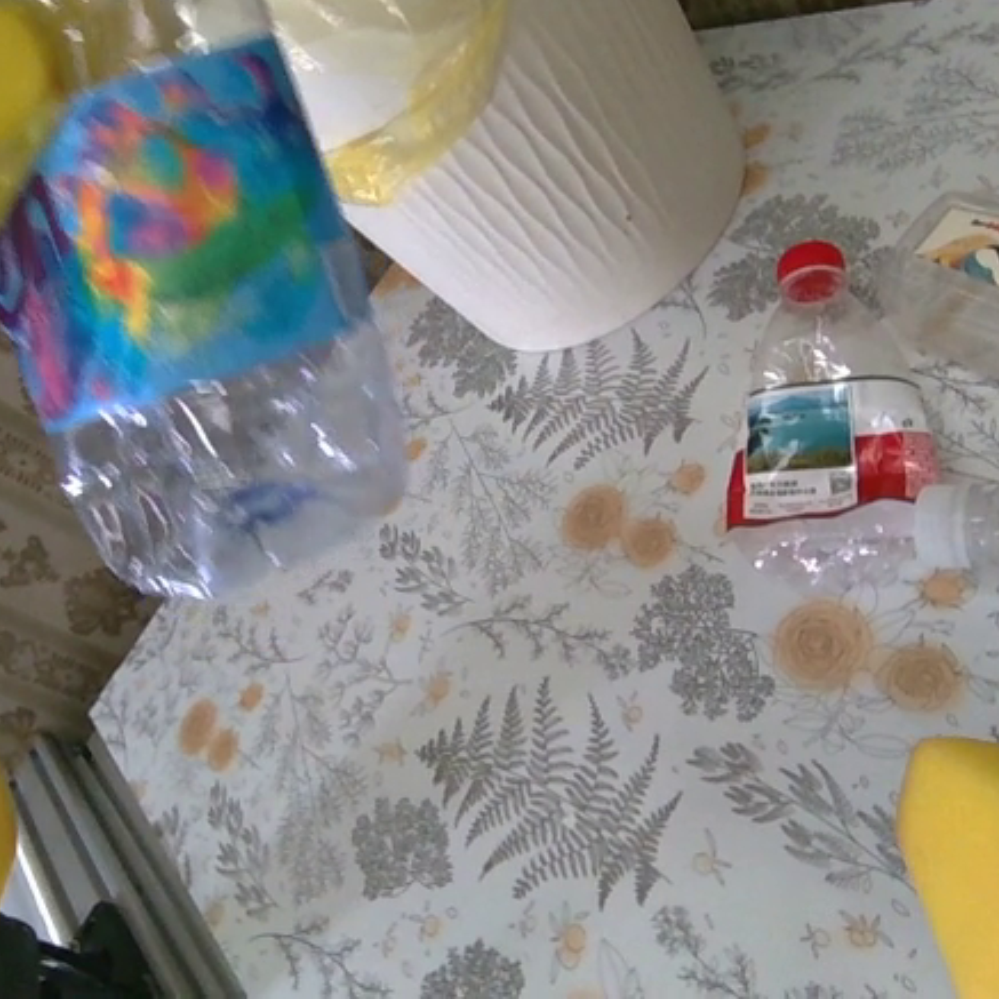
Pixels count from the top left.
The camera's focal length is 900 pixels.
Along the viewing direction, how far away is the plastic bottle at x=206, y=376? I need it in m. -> 0.142 m
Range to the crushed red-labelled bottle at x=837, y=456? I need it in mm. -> 384 mm
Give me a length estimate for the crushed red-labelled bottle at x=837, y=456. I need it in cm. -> 12.9 cm
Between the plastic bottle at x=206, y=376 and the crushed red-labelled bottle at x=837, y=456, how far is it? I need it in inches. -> 12.6 in
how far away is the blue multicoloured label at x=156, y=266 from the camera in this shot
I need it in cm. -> 13.8 cm
